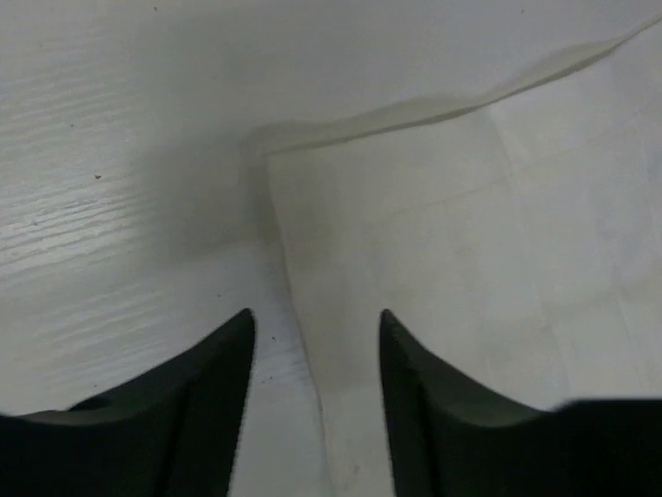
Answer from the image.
**Question:** How far is the point at column 521, row 141 from where the picture was taken? Reply in plain English.
**Answer:** I'd estimate 212 millimetres.

**Question:** How far is the point at column 539, row 13 from where the picture was taken? Reply in plain English.
**Answer:** I'd estimate 202 millimetres.

**Question:** How far is the point at column 535, row 91 from where the picture was taken? Reply in plain English.
**Answer:** I'd estimate 208 millimetres.

**Question:** How far is the point at column 58, row 165 from where the picture was taken? Reply in plain English.
**Answer:** I'd estimate 164 millimetres.

**Question:** How far is the point at column 599, row 213 from where the picture was taken? Reply in plain English.
**Answer:** I'd estimate 232 millimetres.

**Question:** How far is the point at column 450, row 76 from where the picture was taken? Reply in plain English.
**Answer:** I'd estimate 197 millimetres.

